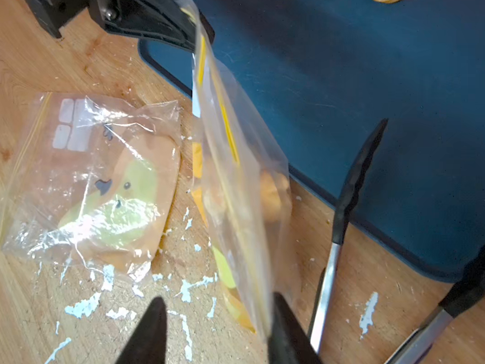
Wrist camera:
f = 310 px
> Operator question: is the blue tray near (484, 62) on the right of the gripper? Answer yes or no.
yes
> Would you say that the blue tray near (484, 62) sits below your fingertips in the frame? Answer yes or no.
No.
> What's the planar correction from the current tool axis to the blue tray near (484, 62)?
It's 22.6 cm right and 2.4 cm up in the gripper's frame.
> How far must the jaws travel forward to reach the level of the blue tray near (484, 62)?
The blue tray near (484, 62) is 20.0 cm ahead.
